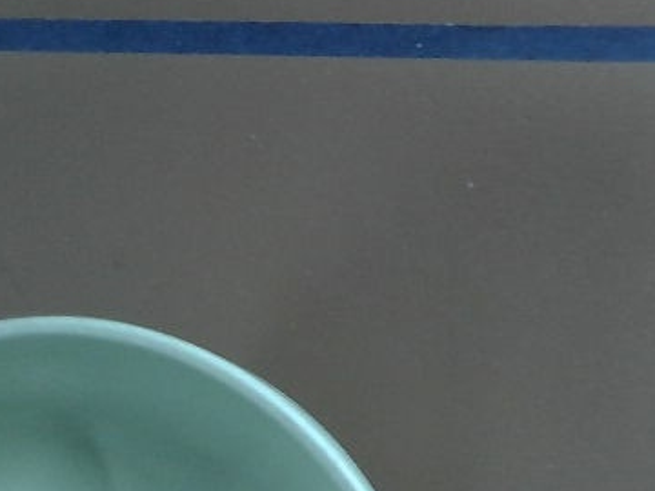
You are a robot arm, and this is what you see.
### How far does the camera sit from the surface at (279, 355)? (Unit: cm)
It's 21.5 cm away.

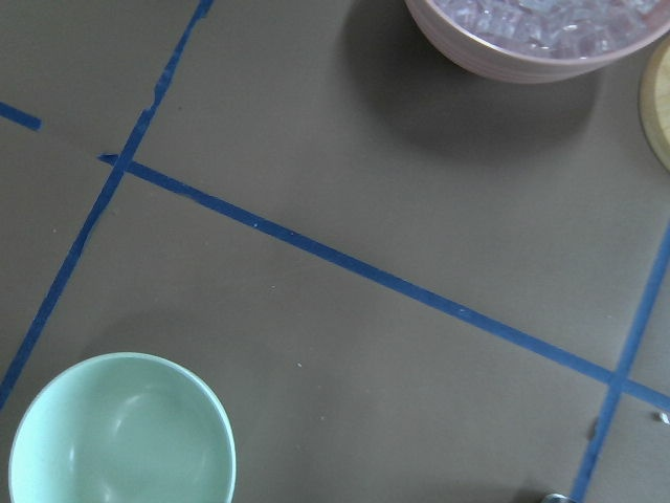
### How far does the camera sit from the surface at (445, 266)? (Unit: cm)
It's 36.1 cm away.

